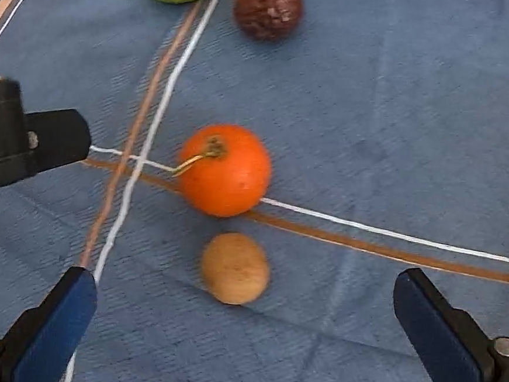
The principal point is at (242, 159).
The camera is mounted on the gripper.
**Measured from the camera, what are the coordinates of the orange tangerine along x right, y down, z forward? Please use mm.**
(-6, 1, 124)

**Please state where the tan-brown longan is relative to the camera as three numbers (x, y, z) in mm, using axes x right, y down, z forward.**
(-2, 35, 121)

